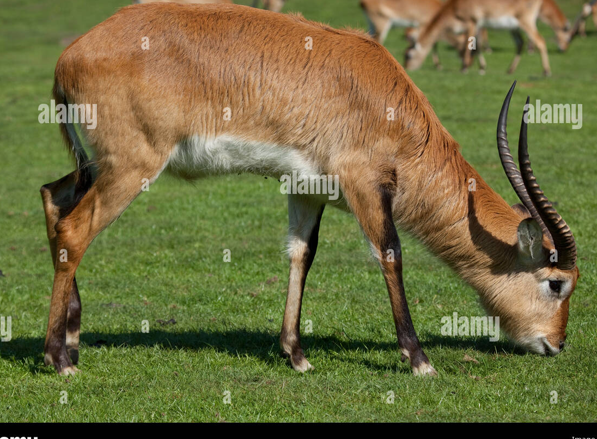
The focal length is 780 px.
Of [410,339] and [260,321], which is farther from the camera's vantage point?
[260,321]

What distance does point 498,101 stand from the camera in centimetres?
1670

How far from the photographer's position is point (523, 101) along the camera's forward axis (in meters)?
17.0

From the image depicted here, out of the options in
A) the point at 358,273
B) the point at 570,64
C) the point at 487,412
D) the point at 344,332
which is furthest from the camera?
the point at 570,64

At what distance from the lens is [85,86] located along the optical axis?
543cm

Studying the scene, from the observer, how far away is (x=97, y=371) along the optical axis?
5.80 meters

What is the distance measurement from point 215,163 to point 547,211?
7.44 feet

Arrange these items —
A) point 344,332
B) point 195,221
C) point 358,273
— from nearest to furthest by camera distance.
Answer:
point 344,332
point 358,273
point 195,221

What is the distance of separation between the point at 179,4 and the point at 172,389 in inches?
112

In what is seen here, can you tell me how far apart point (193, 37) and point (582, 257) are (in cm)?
491

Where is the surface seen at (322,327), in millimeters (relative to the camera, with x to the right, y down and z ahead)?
(208, 927, 6727)

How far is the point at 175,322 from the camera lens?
275 inches

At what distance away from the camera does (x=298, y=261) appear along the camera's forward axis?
19.8 ft

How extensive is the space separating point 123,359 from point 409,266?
3403 millimetres

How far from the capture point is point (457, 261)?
5.71m

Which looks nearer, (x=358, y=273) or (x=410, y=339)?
(x=410, y=339)

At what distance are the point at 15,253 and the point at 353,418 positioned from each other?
19.4 feet

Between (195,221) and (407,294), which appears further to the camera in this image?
(195,221)

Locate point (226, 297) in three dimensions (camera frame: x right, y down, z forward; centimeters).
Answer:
(-69, 75, 755)

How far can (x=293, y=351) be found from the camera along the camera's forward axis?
584 centimetres

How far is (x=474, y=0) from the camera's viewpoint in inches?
839

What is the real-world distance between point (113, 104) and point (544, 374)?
3533 millimetres

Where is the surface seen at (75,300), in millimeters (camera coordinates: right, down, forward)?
(-1675, 612, 5918)
